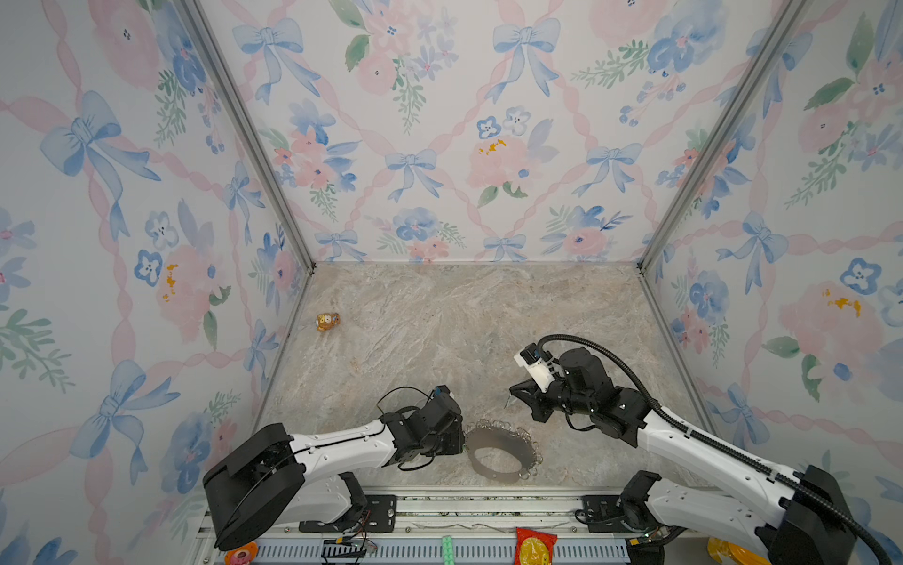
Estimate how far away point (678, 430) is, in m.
0.522
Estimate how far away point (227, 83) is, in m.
0.792
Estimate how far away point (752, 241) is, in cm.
81.9
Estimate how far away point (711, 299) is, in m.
0.954
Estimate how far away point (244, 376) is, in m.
0.900
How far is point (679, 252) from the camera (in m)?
1.098
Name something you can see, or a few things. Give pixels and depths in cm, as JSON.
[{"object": "small brown bear toy", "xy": [324, 321], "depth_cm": 103.7}]
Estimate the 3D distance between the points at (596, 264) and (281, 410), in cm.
108.8
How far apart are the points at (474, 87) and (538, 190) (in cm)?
34.4
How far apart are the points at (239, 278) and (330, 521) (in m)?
0.604
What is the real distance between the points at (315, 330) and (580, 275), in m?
0.883
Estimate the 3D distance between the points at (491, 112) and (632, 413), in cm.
75.6
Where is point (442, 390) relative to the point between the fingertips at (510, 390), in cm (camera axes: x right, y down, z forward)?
-15.3, 0.6, 2.7
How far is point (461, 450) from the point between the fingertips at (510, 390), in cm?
16.6
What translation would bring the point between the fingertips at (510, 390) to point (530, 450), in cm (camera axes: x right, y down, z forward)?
5.7, 15.8, 5.6
